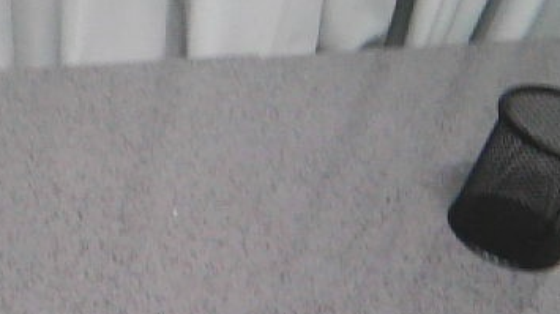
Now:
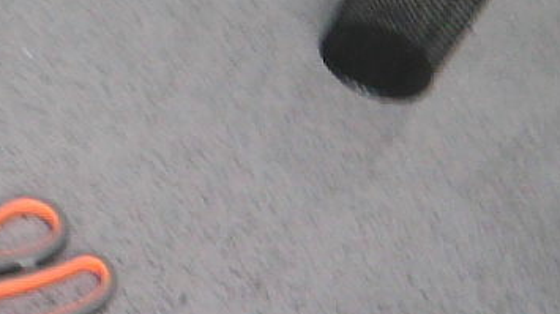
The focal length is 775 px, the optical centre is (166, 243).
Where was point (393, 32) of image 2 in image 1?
[522, 206]
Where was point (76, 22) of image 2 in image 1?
[220, 188]
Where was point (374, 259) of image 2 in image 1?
out of view
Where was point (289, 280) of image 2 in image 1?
out of view
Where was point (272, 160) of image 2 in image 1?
out of view
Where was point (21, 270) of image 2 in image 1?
out of view
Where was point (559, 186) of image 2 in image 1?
out of view
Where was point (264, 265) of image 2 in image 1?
out of view
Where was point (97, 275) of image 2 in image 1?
out of view
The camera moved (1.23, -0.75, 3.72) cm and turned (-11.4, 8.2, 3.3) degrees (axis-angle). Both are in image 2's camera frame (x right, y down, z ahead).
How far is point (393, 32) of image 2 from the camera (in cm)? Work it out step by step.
Match in image 1: (522, 206)
Lens distortion: small
Corrected for the turn = (522, 206) rotated by (11.4, -8.2, -3.3) degrees = (397, 37)
Parallax in y = 37 - 32 = 5 px, too small to triangulate
Estimated depth ≈ 48.0 cm
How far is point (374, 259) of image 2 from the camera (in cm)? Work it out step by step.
Match in image 1: out of view, so can't triangulate
Estimated depth ≈ 43.1 cm
